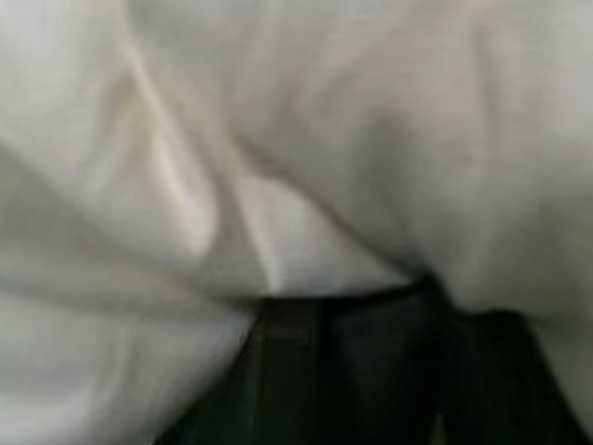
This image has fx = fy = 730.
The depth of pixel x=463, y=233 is 7 cm.
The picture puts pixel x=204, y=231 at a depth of 7 cm.
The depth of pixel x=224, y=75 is 7 cm.
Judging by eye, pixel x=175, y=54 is 7 cm from the camera.
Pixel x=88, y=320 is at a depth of 7 cm.
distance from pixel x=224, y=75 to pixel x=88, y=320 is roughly 3 cm
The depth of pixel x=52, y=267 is 7 cm.
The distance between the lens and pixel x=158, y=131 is 7 cm.
